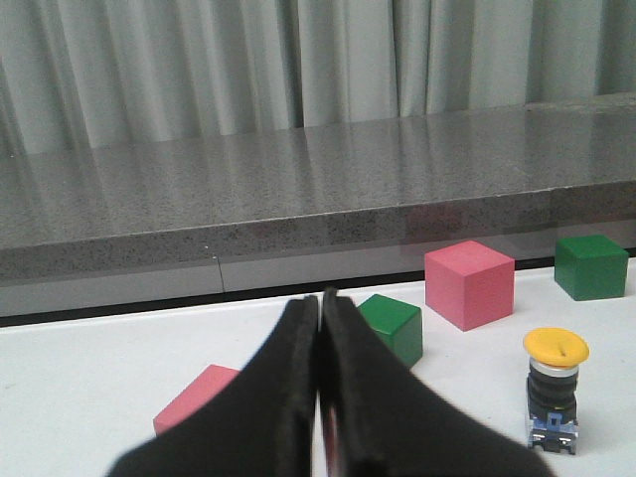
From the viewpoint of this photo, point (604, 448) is thirty-three centimetres away.
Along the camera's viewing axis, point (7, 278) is fifty-four centimetres out.
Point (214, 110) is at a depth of one hundred ten centimetres.
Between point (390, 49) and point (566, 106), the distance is thirty-eight centimetres.
